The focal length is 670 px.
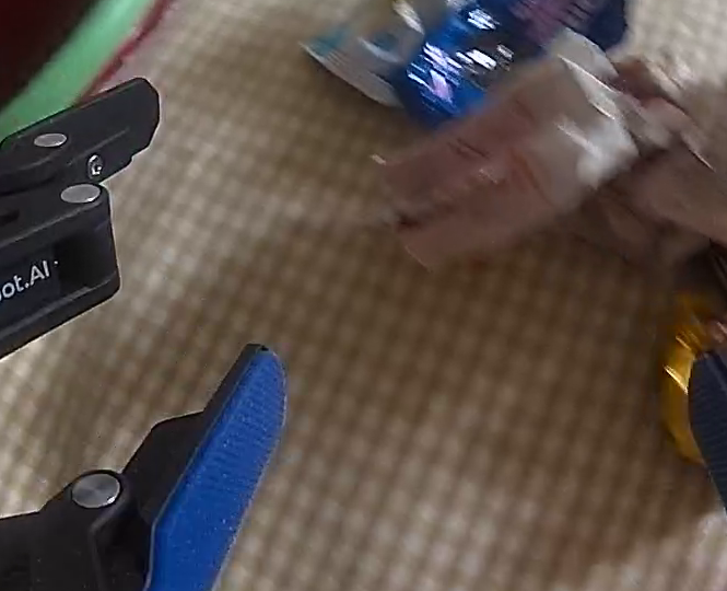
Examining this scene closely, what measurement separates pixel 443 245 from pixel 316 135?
0.305 feet

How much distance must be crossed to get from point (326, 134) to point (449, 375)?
109 millimetres

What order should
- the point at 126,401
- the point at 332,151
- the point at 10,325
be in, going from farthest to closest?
1. the point at 332,151
2. the point at 126,401
3. the point at 10,325

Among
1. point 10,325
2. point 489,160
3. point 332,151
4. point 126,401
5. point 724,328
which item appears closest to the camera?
point 10,325

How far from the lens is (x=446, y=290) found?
0.237 m

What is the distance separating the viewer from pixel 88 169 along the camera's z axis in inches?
5.06

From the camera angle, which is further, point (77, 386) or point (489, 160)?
point (77, 386)

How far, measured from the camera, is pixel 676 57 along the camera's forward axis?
253 millimetres

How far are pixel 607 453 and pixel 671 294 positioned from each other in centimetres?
6.2

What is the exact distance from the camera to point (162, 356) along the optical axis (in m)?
0.244

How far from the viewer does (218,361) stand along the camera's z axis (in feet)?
0.790

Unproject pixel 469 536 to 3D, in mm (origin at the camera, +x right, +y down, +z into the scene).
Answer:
(31, 79, 207)

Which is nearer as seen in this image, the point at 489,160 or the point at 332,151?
the point at 489,160

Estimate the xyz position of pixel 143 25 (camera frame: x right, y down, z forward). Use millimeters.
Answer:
(-110, -123, 293)

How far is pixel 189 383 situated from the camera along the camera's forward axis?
0.239 meters

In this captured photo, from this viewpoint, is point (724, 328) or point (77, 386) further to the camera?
point (77, 386)

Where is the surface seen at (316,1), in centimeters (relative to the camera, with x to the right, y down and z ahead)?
(-2.5, -13.5, 29.2)

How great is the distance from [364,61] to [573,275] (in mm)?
115

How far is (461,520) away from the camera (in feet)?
0.688

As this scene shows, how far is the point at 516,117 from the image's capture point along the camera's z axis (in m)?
0.160

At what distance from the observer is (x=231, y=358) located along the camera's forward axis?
241 millimetres

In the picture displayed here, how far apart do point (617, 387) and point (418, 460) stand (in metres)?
0.071

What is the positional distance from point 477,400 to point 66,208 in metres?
0.157
